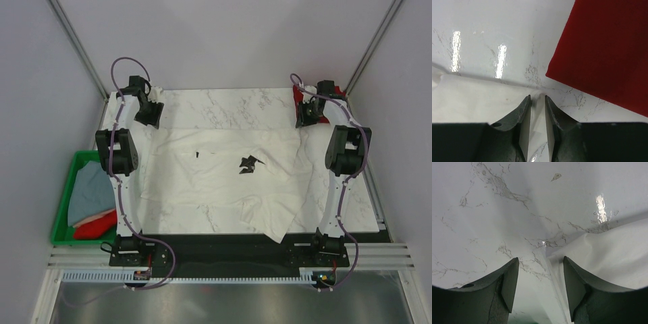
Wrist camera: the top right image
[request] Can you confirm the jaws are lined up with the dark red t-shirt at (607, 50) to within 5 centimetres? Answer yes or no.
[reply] No
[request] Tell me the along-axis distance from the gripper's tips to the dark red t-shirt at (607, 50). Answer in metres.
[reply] 0.013 metres more.
